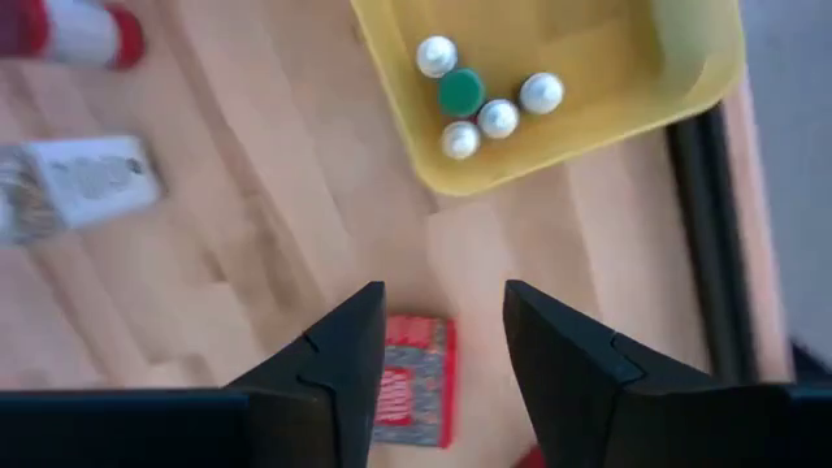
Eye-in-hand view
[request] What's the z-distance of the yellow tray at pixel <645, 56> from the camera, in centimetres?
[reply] 20.8
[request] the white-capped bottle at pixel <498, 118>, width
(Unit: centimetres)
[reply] 1.8
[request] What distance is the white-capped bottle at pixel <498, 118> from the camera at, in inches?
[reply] 7.2
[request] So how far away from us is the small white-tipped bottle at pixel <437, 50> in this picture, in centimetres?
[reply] 18.1
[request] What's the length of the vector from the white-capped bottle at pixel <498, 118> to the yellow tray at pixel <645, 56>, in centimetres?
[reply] 9.1
